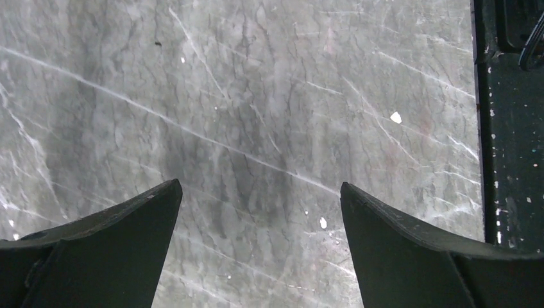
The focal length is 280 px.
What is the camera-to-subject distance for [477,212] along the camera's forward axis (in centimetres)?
22.6

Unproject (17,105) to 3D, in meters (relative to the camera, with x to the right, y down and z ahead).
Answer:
(-0.195, -0.039, 0.211)

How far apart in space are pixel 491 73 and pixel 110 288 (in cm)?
31.0

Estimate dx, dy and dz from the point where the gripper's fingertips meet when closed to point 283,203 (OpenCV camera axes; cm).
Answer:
(1.6, 2.0, 6.7)

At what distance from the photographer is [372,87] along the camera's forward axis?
23.3 centimetres

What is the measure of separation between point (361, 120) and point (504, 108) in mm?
128

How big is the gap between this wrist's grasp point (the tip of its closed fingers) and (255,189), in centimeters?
6.8

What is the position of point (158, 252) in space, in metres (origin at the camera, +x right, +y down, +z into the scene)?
(-0.050, 0.043, 0.121)

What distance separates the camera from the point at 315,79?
0.754 feet

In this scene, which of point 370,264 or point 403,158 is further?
point 403,158

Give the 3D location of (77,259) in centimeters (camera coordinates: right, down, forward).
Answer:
(-5.0, 2.7, 7.0)

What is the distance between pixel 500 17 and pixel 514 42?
0.027 m

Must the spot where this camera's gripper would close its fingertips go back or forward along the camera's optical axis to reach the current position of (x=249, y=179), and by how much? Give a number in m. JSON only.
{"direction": "forward", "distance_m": 0.067}

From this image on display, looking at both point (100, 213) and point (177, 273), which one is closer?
point (100, 213)

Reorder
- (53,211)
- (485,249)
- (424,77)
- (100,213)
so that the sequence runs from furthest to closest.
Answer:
(424,77)
(53,211)
(100,213)
(485,249)

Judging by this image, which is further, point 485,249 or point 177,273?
point 177,273

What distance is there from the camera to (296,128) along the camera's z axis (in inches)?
8.82

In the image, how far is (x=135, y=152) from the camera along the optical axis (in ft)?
0.699

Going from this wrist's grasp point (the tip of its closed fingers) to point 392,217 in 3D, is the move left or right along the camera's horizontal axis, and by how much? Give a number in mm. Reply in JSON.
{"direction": "right", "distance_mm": 49}

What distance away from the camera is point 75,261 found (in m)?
0.070

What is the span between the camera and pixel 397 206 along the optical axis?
0.729ft

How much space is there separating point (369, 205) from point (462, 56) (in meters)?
0.214

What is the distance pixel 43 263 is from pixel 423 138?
0.249 metres

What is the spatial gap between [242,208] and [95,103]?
141 mm

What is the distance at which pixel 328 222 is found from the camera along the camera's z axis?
0.217 m

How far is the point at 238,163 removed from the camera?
0.218 meters

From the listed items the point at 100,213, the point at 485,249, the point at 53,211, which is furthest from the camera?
the point at 53,211
